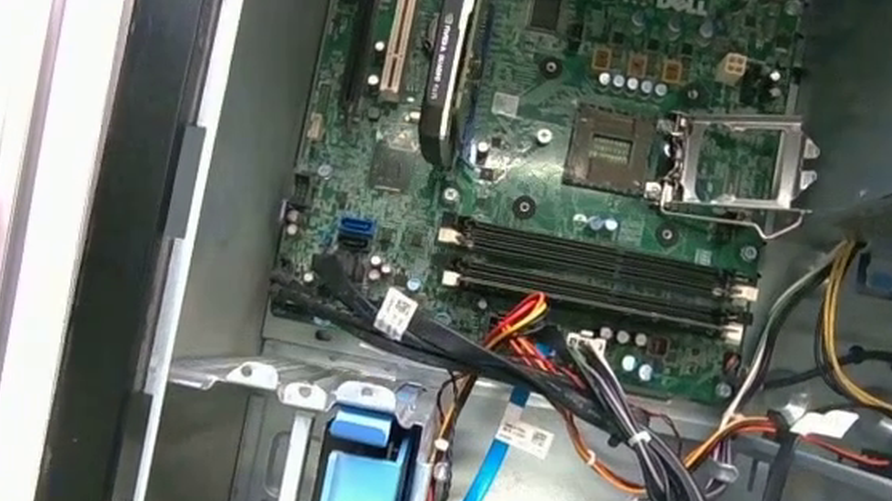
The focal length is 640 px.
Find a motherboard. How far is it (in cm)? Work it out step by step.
Position in the image: (518, 93)
Endpoints: (314, 80), (797, 180)
Apparent size = sqrt((797 - 314)^2 + (180 - 80)^2) = 493 px
True size: about 24.6 cm
Distance = focal length * true size / apparent size = 640 * 24.6 / 493 = 31.9 cm
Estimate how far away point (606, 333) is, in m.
0.316
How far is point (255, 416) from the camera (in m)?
0.340
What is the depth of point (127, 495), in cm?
17.6
